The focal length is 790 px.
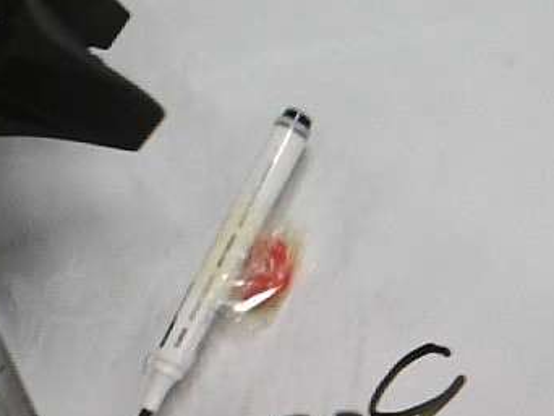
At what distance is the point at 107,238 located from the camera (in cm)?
38.5

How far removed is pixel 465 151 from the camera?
31.6 cm

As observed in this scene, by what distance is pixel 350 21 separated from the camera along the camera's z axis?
1.220 feet

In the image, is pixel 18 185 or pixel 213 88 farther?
pixel 18 185

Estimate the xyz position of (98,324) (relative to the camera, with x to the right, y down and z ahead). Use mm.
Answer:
(-81, 53, 364)

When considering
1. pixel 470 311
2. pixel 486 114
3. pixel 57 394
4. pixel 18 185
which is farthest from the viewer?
pixel 18 185

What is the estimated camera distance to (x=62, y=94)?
0.267 m

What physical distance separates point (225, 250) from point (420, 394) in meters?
0.105

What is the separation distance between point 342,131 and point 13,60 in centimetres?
14.4

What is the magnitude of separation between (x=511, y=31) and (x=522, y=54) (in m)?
0.013

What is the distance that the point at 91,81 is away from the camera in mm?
267

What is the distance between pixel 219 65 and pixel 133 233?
3.71 inches

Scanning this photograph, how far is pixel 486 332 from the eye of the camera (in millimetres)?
281

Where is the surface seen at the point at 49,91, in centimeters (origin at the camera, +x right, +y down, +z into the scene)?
(-7.3, -3.7, 26.6)

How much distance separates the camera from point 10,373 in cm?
37.2

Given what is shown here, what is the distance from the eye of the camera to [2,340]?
384 mm

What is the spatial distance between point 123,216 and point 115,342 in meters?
0.064

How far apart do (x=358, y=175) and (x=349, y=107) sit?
0.035 metres

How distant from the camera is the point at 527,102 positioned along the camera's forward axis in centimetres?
31.1

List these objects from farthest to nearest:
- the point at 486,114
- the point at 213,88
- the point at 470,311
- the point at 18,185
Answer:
the point at 18,185 > the point at 213,88 > the point at 486,114 > the point at 470,311

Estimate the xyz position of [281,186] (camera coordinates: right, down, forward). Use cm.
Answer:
(0.2, -0.9, 34.2)

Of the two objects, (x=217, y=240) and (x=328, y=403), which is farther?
(x=217, y=240)

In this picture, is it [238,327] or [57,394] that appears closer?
[238,327]
